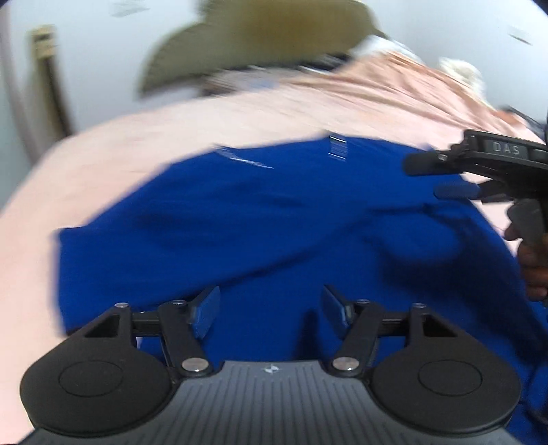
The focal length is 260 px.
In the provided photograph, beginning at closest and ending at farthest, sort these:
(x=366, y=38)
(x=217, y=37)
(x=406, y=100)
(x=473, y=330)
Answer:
(x=473, y=330) < (x=406, y=100) < (x=217, y=37) < (x=366, y=38)

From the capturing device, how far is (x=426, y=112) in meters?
0.531

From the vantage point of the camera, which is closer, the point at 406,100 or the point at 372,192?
the point at 372,192

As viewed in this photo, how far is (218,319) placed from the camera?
7.30 inches

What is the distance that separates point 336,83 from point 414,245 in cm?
63.8

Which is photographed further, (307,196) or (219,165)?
(219,165)

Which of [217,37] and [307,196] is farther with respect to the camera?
[217,37]

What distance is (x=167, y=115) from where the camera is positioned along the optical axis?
59.8 cm

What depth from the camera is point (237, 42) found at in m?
1.219

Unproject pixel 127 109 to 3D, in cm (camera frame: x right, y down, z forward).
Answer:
(-80.1, -66.9, 118.1)

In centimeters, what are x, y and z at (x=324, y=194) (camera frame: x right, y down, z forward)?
(6.6, -4.0, 30.3)

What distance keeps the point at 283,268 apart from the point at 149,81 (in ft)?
4.605

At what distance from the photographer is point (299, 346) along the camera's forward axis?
0.169 m

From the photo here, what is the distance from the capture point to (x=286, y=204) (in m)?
0.290

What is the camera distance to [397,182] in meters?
0.320

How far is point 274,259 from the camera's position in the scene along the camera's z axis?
230 millimetres

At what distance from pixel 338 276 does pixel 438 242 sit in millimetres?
128

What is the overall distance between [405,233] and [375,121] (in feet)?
1.166

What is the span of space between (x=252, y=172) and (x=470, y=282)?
29.7 cm

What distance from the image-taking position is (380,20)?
1494 millimetres

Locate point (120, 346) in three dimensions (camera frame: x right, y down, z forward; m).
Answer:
(-0.044, 0.035, 0.061)

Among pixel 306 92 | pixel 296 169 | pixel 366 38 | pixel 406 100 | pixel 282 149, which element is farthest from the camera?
pixel 366 38

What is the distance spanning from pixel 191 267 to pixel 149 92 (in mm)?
1392
